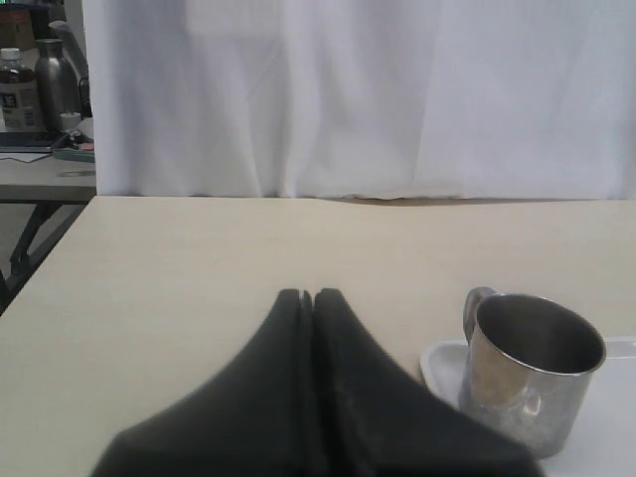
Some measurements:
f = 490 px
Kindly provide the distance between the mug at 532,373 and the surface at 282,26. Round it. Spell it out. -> Forty-seven centimetres.
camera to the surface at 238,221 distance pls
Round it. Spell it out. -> Sixty-three centimetres.
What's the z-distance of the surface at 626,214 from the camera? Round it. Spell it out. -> Seventy centimetres.
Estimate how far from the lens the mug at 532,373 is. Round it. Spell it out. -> Thirty centimetres.
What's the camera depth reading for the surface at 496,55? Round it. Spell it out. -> Sixty-two centimetres.
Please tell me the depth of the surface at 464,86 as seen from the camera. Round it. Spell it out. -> Sixty-four centimetres.
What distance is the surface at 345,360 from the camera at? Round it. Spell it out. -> Eight centimetres.
